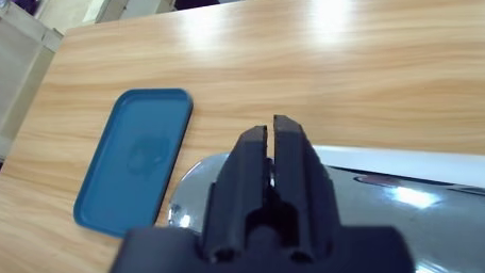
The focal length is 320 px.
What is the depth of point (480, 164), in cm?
11.5
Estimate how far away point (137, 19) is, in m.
0.620
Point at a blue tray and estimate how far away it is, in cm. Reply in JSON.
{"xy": [132, 160], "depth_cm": 48.7}
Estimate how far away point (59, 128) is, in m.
0.605
